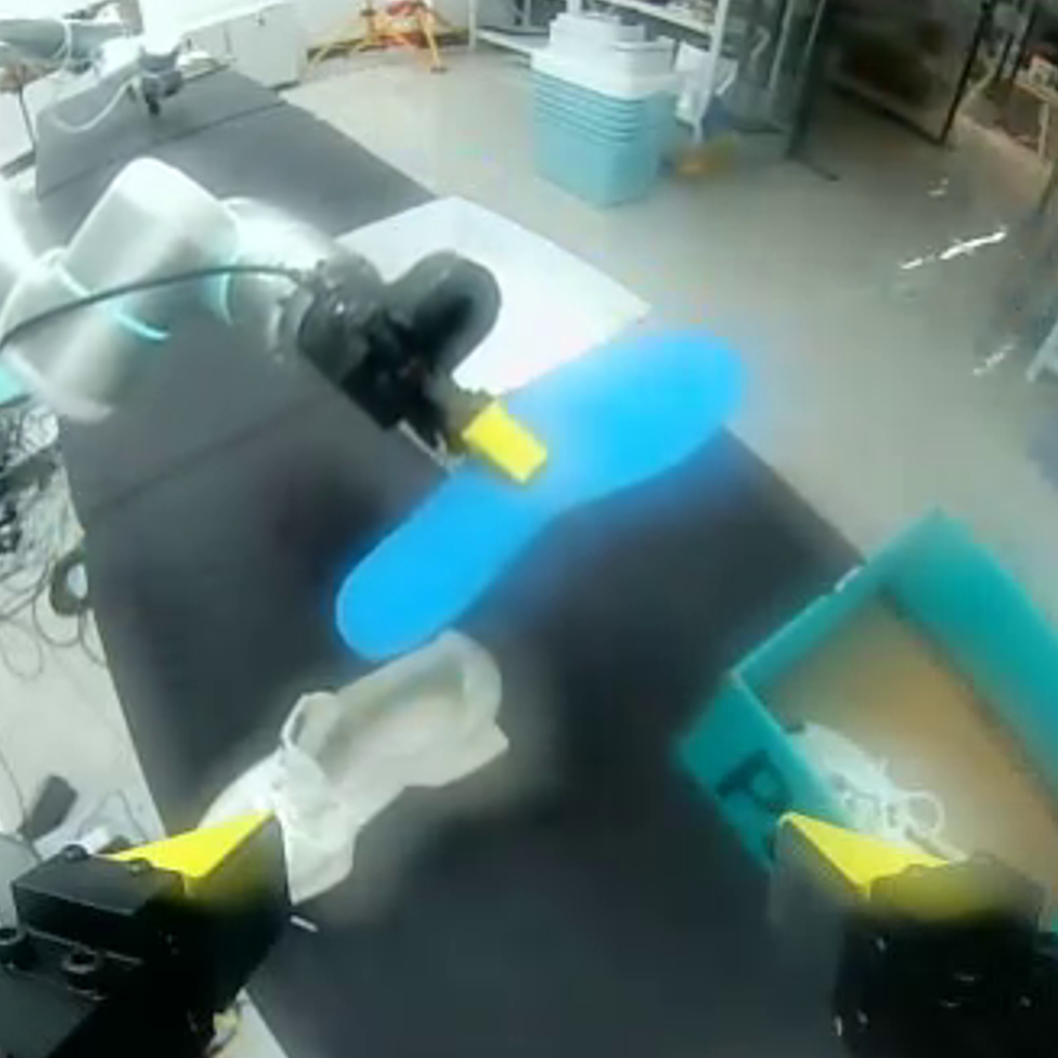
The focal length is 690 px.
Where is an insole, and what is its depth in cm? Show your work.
Position in the image: (629, 409)
Edge pixels: (337, 614), (719, 342)
Size in pixels = √((719 − 337)² + (614 − 342)²) = 469 px
Physical size ≈ 25.5 cm
Distance = focal length × physical size / size in pixels = 690 × 25.5 / 469 = 37.5 cm
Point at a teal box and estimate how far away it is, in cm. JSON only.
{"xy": [936, 577], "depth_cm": 56.4}
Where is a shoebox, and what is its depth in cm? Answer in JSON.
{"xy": [923, 658], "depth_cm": 60.4}
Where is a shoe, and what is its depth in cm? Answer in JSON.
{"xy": [412, 723], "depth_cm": 50.9}
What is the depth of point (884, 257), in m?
2.543
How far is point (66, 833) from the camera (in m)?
1.043
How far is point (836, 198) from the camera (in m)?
2.821
